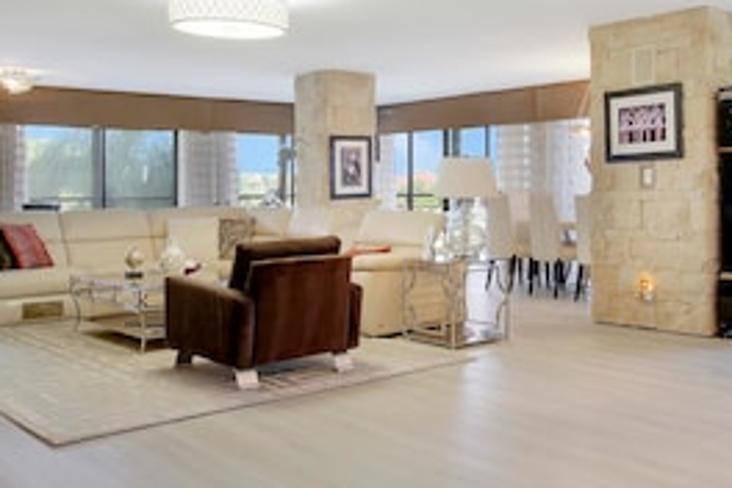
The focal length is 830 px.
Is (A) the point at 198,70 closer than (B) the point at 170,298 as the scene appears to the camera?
No

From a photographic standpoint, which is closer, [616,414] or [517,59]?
[616,414]

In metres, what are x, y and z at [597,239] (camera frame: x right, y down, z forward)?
(1.90, -0.04, 6.58)

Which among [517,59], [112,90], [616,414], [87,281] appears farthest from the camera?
[112,90]

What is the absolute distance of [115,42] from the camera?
24.3 feet

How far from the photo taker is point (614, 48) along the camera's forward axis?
20.8 ft

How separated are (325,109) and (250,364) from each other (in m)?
4.66

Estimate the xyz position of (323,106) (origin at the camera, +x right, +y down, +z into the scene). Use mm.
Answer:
(-429, -1469, 8777)

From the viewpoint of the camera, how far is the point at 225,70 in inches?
354

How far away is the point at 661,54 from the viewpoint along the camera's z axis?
599cm

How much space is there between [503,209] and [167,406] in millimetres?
5053

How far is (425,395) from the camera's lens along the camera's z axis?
440 cm

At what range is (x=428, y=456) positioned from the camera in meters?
3.40

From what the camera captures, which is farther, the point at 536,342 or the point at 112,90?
the point at 112,90

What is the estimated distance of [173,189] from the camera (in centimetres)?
1179

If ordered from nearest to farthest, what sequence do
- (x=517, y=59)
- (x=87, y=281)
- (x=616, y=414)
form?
(x=616, y=414) < (x=87, y=281) < (x=517, y=59)

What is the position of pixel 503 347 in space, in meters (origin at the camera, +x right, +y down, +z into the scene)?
(0.96, 0.71, 5.65)

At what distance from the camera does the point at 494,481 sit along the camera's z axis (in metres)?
3.09

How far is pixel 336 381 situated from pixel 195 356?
1061mm

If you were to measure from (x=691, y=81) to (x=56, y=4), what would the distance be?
14.9 feet

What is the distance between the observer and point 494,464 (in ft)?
10.7

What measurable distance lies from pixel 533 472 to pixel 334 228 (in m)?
5.74

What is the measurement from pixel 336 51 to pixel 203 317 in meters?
3.67
